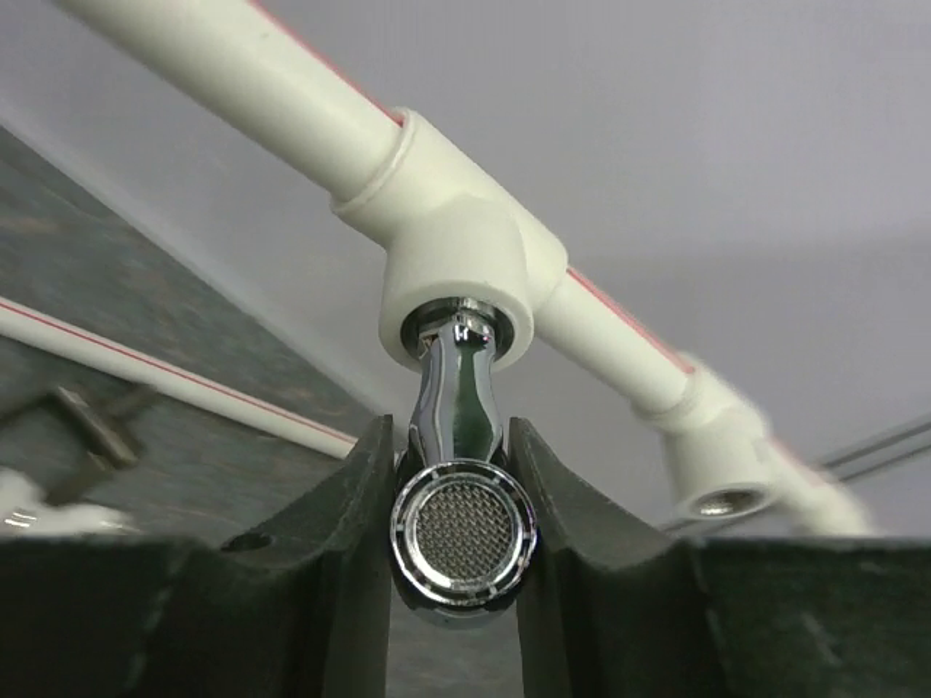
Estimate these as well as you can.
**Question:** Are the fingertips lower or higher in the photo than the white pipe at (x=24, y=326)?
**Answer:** lower

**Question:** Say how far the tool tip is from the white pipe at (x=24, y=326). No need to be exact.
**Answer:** 417 mm

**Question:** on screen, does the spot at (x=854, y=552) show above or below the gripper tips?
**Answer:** below

